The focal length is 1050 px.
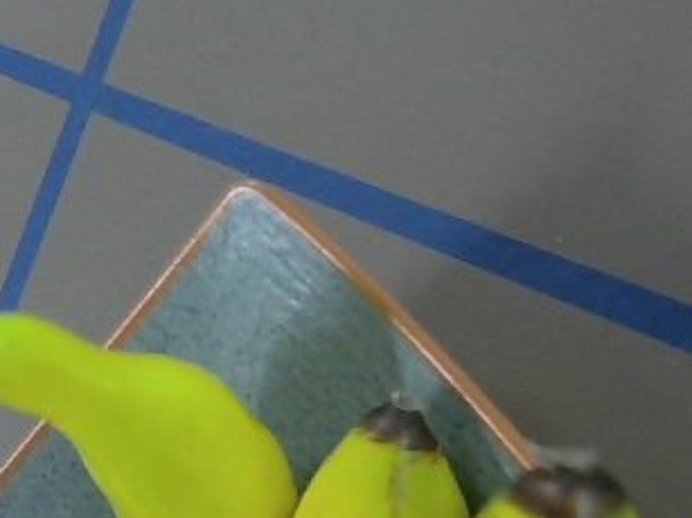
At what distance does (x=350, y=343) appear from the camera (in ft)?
0.704

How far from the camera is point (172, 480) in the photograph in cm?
19.2

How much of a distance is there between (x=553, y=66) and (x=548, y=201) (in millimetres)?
35

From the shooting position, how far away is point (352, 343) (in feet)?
0.703

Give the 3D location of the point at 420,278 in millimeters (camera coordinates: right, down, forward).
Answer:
(20, 5, 276)

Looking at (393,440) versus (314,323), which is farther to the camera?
(314,323)

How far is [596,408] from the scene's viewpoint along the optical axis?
0.247 meters

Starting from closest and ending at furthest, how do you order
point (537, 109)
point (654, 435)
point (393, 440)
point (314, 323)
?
1. point (393, 440)
2. point (314, 323)
3. point (654, 435)
4. point (537, 109)

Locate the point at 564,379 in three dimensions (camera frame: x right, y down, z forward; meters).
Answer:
(0.052, 0.029, 0.252)

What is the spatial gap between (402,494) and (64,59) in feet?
0.757

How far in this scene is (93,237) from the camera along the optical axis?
0.337 meters

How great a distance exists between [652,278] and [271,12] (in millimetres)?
140

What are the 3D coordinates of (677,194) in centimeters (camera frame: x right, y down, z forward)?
(7.7, -1.5, 24.5)

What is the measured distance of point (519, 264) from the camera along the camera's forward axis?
262 mm

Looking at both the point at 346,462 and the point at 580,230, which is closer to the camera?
the point at 346,462

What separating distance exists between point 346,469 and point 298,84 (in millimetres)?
147

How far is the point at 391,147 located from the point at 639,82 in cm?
6.8

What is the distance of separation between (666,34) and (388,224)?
0.084 m

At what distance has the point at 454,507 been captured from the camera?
185mm

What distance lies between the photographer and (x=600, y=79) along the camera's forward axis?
0.850 ft

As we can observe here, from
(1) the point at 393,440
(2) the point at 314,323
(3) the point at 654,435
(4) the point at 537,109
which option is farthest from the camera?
(4) the point at 537,109

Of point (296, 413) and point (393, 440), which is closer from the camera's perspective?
point (393, 440)

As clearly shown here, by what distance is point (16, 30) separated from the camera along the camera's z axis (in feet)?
1.219
